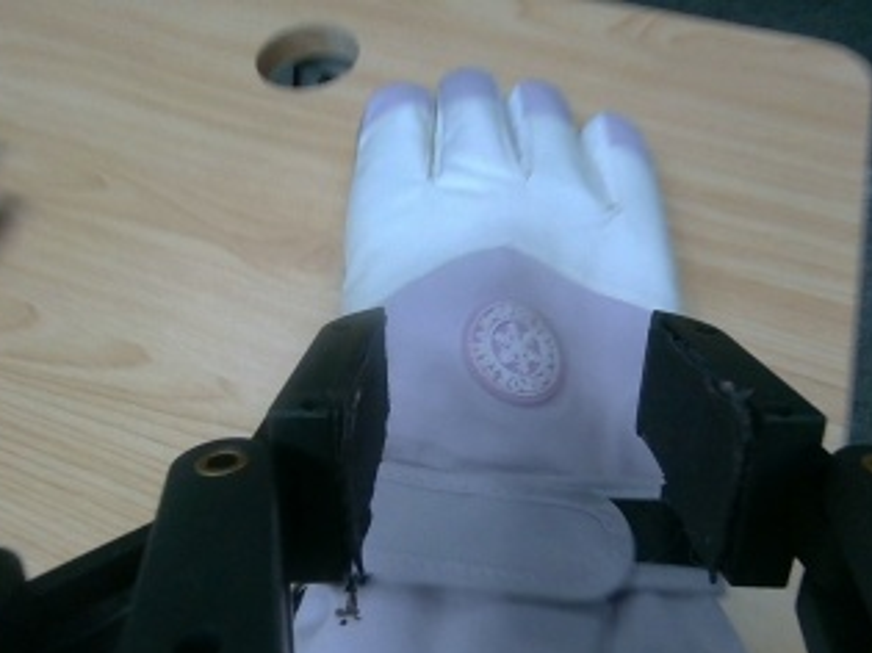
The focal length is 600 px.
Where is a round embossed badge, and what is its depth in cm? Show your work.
Position in the image: (510, 344)
Endpoints: (466, 352), (557, 352)
Apparent span = 557 - 466 = 91 px
Real span ≈ 2.5 cm
Distance from the camera = focal length × real span / apparent span = 600 × 2.5 / 91 = 16.5 cm
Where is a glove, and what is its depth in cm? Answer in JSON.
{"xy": [510, 253], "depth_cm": 17.5}
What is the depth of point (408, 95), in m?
0.225
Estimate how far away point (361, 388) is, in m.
0.082
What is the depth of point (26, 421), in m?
0.199
